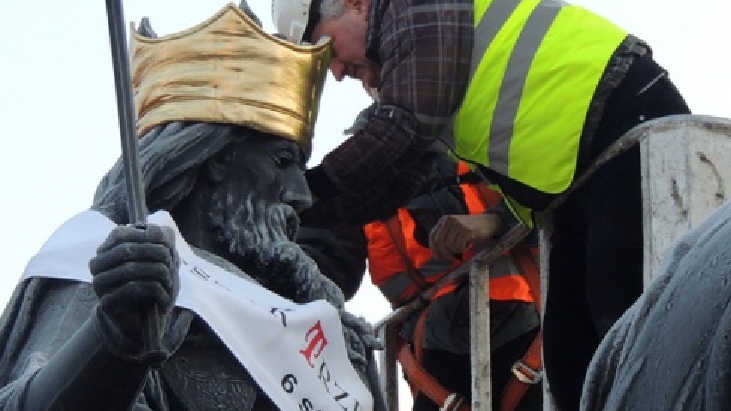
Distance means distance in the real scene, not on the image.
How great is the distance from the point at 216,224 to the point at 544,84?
262 cm

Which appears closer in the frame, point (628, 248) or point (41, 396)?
point (41, 396)

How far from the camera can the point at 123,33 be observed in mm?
6079

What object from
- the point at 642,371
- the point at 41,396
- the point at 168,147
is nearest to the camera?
the point at 642,371

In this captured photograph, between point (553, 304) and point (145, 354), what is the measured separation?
12.2 feet

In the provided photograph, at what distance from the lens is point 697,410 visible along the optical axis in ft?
16.2

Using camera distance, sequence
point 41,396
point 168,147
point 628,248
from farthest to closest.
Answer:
1. point 628,248
2. point 168,147
3. point 41,396

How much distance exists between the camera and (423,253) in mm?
10788

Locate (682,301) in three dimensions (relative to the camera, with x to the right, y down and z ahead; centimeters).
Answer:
(54, 16, 509)

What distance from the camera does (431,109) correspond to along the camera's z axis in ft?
32.1

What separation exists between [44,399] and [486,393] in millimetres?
4206

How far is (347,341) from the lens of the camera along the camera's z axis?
7.20 meters

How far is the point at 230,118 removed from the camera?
7430 mm

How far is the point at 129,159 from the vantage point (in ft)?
19.8

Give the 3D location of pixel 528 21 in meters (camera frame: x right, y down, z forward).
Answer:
(0.54, -0.61, 9.85)

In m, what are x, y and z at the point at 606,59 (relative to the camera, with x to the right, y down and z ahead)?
(0.78, -0.48, 9.65)

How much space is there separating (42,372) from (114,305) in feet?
1.35

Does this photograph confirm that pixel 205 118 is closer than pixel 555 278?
Yes

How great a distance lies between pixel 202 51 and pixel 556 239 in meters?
2.55

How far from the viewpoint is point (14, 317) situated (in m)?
6.94

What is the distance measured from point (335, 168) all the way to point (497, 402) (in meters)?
1.30

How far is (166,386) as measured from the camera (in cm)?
668
